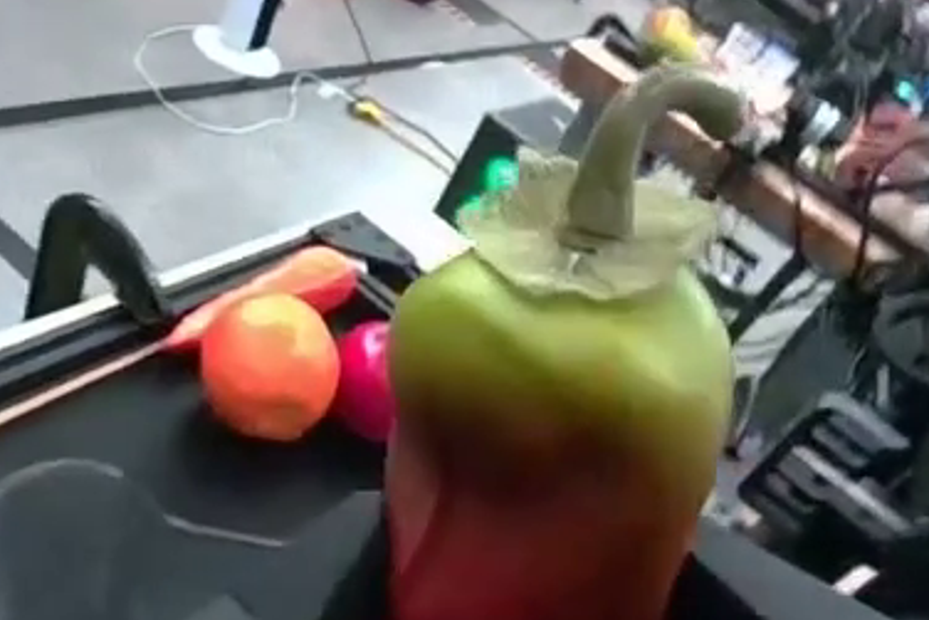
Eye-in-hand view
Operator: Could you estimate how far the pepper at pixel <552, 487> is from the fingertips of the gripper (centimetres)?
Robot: 3.7 cm from the fingertips.
